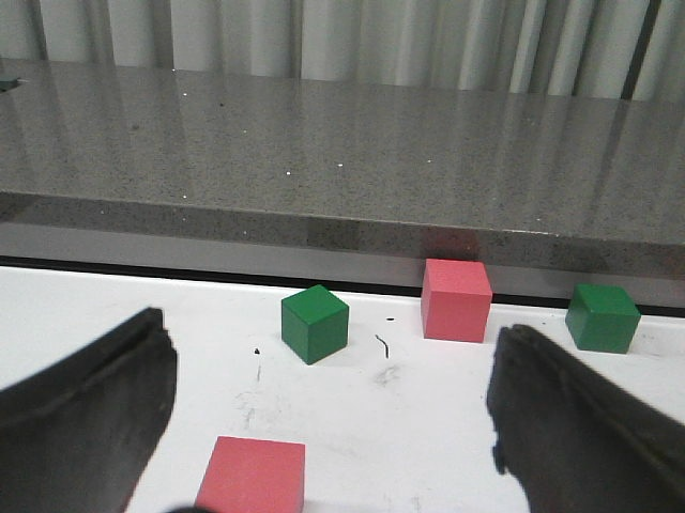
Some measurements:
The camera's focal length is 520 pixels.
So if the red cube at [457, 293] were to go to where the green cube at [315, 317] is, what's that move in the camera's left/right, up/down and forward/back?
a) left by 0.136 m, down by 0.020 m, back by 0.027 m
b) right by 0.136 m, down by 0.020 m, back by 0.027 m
a
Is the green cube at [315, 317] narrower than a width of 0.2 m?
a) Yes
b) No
a
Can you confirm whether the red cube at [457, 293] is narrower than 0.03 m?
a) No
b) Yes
a
